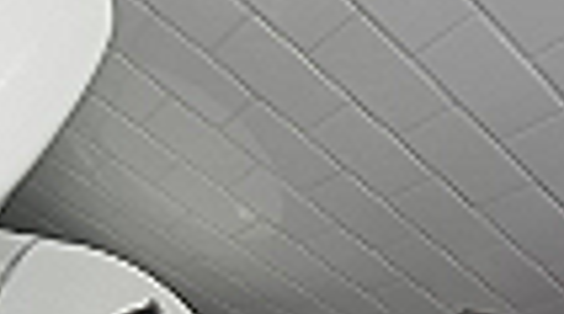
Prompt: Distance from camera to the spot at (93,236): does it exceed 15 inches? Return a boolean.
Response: true

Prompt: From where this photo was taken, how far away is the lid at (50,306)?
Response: About 23.4 inches from the camera.

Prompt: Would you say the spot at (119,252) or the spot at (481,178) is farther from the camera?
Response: I think the spot at (119,252).

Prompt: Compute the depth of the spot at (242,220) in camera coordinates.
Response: The spot at (242,220) sits about 27.9 inches away.

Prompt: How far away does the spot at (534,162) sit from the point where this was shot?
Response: About 22.6 inches from the camera.

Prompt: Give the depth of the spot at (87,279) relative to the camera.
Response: The spot at (87,279) sits about 25.5 inches away.

